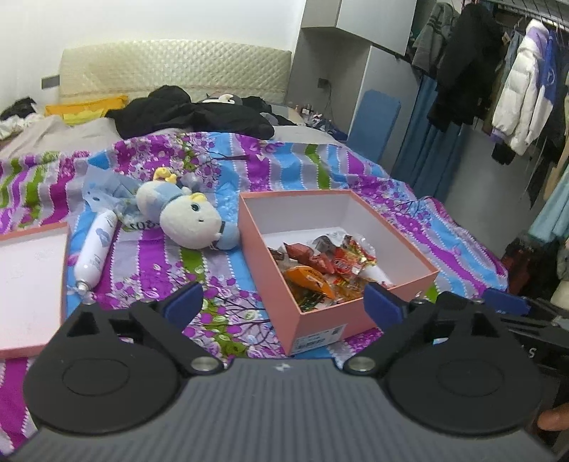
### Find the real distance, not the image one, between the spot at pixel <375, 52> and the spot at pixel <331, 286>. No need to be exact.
Around 1963 millimetres

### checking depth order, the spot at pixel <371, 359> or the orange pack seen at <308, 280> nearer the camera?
The spot at pixel <371, 359>

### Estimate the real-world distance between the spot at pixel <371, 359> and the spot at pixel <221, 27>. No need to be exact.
Around 2223 millimetres

